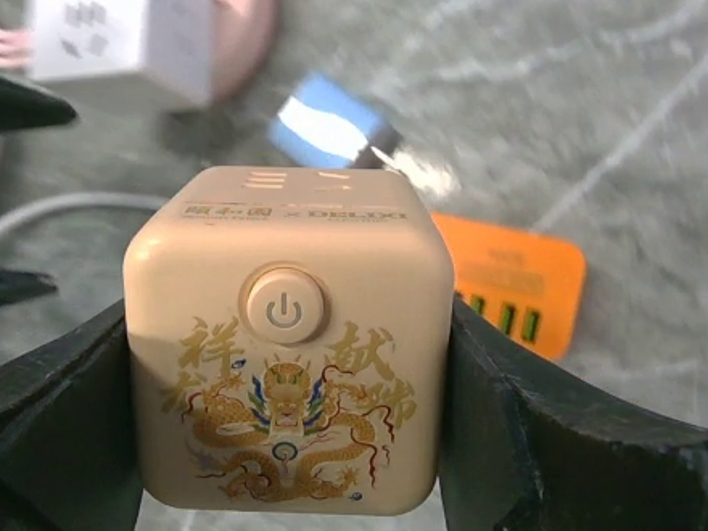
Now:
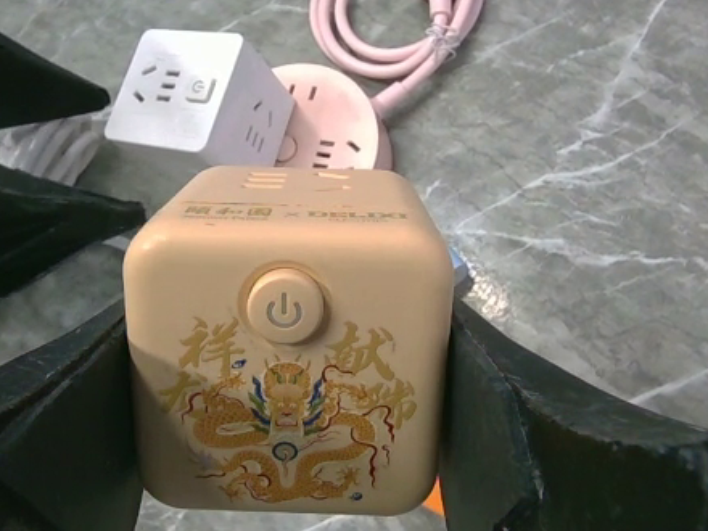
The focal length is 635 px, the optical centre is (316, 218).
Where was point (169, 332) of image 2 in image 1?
moved
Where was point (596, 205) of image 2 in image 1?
[496, 19]
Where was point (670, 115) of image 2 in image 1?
out of view
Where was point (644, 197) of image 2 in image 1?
out of view
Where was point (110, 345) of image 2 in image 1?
on the gripper
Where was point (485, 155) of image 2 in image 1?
[379, 9]
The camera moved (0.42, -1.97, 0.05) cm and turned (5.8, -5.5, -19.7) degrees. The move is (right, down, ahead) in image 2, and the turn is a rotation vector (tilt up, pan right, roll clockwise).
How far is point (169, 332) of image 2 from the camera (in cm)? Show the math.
Match in image 1: it moved, so can't triangulate
Depth ~ 10.6 cm
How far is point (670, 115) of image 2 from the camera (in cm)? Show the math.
Match in image 1: out of view, so can't triangulate
Depth ~ 29.7 cm
